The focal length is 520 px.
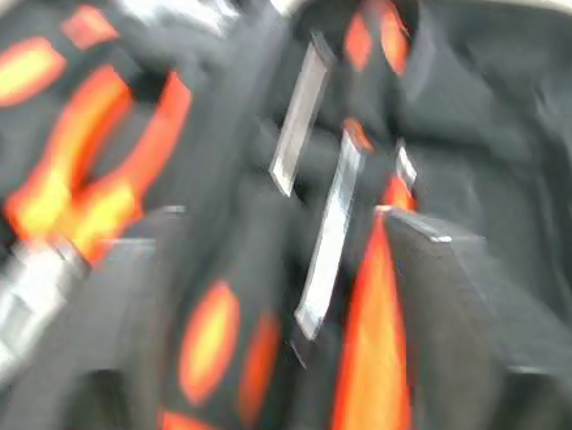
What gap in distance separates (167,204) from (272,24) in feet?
0.360

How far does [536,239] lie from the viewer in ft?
0.627

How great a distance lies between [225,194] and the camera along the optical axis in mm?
177

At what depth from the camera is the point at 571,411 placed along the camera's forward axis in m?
0.071

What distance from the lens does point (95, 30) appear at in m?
0.235

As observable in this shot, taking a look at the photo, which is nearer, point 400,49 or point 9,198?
point 9,198

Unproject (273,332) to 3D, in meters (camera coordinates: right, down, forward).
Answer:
(-0.004, 0.034, 0.153)

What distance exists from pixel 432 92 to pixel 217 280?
11.9 centimetres

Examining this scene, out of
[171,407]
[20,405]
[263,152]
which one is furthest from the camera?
[263,152]

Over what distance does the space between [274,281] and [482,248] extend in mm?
85

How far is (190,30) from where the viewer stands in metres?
0.241

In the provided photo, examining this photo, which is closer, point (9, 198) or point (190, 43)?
point (9, 198)

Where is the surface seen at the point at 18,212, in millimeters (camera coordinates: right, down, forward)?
(-94, -1, 174)

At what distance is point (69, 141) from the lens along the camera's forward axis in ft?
0.632

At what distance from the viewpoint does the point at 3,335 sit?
15.0 cm

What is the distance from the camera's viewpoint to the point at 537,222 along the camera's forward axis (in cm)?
19.6

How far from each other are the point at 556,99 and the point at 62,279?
0.651ft

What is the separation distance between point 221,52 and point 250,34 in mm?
18

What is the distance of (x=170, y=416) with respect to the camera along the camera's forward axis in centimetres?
13.5

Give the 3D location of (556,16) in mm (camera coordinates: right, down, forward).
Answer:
(125, -92, 245)

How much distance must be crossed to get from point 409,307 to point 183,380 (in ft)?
0.236

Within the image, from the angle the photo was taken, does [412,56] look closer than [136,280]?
No

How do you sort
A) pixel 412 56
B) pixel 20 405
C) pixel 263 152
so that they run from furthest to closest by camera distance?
pixel 412 56, pixel 263 152, pixel 20 405
